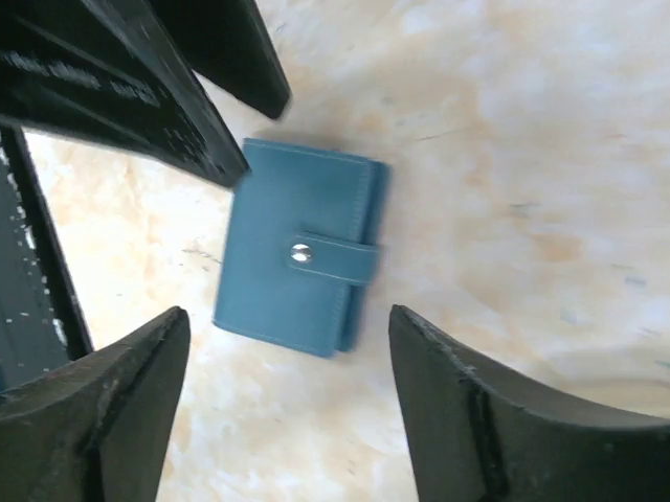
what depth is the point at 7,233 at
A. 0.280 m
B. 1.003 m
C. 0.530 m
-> A
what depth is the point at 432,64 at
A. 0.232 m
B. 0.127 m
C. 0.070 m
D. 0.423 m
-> A
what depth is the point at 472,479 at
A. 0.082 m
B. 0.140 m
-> A
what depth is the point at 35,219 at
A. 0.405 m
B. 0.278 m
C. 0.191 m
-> B
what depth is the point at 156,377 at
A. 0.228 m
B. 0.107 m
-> B
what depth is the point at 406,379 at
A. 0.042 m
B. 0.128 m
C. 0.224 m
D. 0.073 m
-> B
